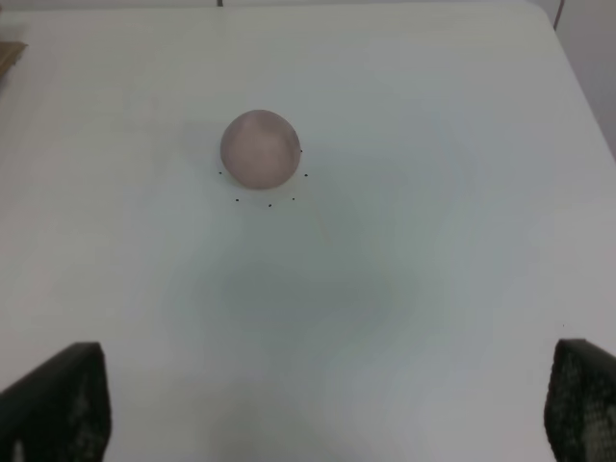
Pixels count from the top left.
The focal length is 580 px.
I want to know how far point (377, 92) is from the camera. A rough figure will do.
about 60 cm
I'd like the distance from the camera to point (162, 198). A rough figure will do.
about 50 cm
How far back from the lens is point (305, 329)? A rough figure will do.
about 42 cm
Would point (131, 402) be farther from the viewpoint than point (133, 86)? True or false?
false
